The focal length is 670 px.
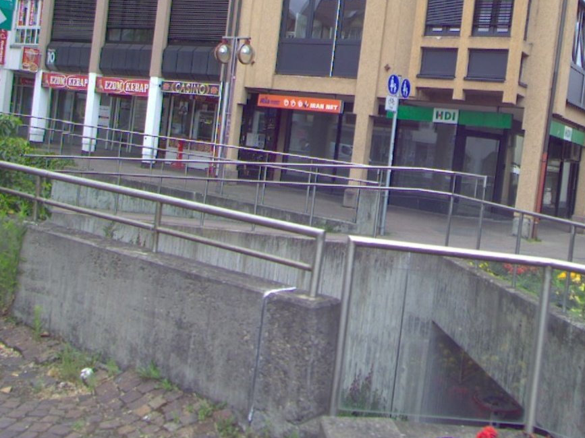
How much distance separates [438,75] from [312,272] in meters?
6.84

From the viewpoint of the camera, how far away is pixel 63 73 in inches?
1088

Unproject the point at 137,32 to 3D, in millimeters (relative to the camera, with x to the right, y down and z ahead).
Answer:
(-5833, -6910, 26179)

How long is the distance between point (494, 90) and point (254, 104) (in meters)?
10.7

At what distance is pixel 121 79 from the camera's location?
78.9ft

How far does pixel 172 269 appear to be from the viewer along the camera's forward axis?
13.5 metres

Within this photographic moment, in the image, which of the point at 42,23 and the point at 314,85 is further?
the point at 42,23

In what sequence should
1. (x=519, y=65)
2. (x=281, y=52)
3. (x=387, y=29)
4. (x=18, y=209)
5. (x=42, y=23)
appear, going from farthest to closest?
(x=42, y=23)
(x=281, y=52)
(x=387, y=29)
(x=519, y=65)
(x=18, y=209)

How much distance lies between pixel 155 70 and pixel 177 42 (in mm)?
1194

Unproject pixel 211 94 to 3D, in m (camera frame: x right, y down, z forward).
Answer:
(-2.50, -3.79, 21.45)

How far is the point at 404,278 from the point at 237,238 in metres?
3.56

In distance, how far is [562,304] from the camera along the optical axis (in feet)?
22.5

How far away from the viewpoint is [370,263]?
1064 cm

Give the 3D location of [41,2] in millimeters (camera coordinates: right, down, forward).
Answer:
(-11337, -9620, 31978)

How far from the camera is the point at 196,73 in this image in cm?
2182

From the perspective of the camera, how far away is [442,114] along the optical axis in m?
16.5

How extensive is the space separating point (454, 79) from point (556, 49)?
248 centimetres

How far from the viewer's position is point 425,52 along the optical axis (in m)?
15.9

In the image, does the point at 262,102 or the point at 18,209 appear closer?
the point at 18,209

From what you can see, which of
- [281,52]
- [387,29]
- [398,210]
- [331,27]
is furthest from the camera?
[331,27]

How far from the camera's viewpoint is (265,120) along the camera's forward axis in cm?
2328

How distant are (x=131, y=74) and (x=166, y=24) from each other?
2296 millimetres

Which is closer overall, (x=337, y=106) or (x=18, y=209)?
(x=18, y=209)
